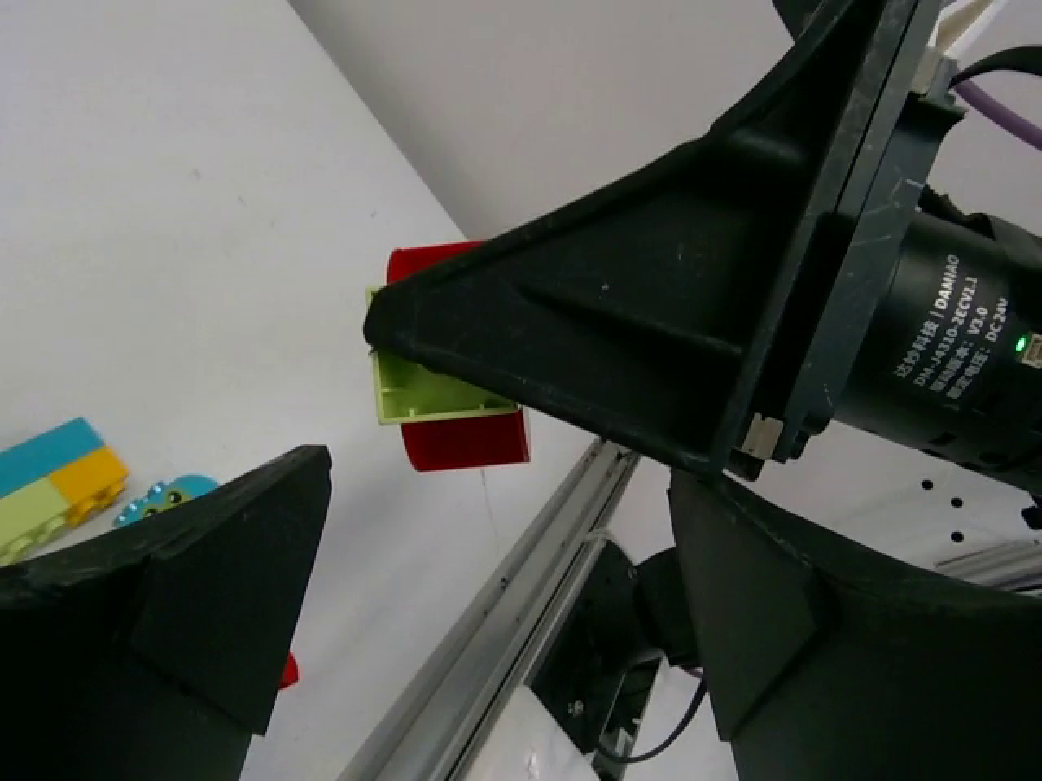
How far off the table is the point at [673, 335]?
approximately 0.327 metres
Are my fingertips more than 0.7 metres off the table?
no
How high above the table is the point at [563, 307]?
approximately 0.312 metres
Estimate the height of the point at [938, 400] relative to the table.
approximately 0.355 metres
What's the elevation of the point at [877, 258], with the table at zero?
approximately 0.362 metres
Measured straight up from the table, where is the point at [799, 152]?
approximately 0.362 metres
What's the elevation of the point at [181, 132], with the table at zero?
approximately 0.000 metres
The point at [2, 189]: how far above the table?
approximately 0.000 metres
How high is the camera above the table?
approximately 0.370 metres
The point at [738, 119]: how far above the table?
approximately 0.357 metres
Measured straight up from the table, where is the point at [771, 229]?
approximately 0.350 metres
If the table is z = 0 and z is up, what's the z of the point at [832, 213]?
approximately 0.361 metres
